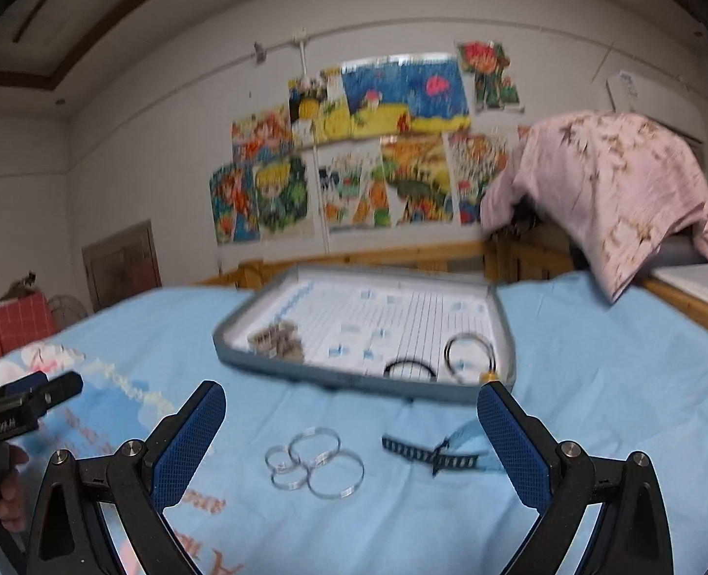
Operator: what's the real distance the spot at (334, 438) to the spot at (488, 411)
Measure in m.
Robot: ~0.187 meters
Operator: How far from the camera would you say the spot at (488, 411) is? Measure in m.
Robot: ~0.090 meters
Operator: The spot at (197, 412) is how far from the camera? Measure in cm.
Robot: ~7.8 centimeters
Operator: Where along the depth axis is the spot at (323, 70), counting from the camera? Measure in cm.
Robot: ~108.0 centimeters
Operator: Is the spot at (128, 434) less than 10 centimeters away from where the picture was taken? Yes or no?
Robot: No
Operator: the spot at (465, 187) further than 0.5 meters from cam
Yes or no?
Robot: Yes
